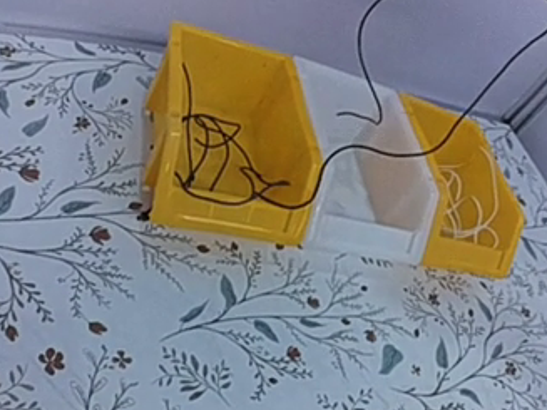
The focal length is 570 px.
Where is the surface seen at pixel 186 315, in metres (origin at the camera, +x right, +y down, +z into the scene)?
(-0.061, 0.077, 0.390)

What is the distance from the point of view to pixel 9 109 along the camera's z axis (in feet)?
1.41

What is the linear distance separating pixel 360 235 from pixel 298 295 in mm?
71

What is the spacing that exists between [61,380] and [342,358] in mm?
211

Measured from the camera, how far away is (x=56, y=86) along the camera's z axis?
1.542ft

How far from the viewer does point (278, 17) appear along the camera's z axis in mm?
621

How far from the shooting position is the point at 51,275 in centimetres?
36.1

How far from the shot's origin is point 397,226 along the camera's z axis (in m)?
0.51

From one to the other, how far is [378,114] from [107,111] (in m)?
0.27

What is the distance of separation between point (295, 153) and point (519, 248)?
351 millimetres

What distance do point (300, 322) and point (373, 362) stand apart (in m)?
0.07

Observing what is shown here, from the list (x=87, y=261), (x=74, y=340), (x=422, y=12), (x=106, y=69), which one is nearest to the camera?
(x=74, y=340)

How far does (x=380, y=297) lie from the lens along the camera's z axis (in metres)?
0.49

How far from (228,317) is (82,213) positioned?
13.1 cm

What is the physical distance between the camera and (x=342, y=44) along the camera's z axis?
2.241ft

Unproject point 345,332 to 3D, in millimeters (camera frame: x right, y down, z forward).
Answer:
(57, 101, 443)

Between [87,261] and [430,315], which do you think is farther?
[430,315]

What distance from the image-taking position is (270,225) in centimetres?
42.7

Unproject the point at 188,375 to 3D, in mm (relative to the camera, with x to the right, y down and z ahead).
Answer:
(-57, 112, 361)

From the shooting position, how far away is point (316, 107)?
1.812 ft

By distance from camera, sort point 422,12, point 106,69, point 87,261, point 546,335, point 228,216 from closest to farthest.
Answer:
point 87,261
point 228,216
point 106,69
point 546,335
point 422,12

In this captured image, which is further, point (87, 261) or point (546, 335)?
point (546, 335)

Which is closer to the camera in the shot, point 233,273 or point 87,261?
point 87,261
